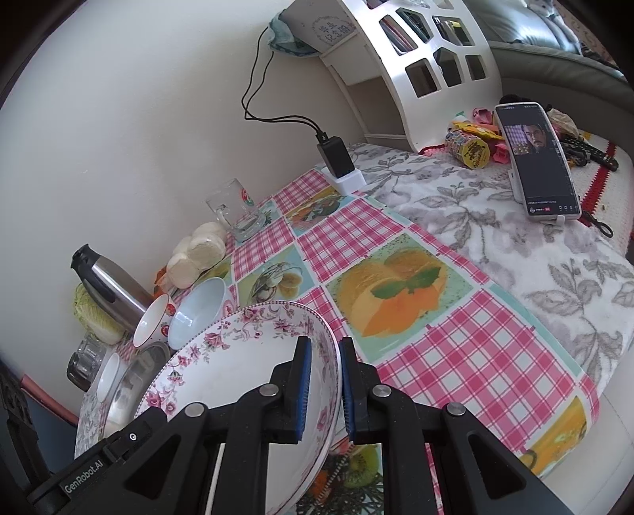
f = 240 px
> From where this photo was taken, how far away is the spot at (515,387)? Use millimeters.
116 mm
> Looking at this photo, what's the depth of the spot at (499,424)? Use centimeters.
10.7 cm
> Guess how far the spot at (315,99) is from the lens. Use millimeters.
533 mm
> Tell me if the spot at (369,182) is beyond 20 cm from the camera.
yep
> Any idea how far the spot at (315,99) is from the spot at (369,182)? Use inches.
14.2 in
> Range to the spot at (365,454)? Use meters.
0.139 m
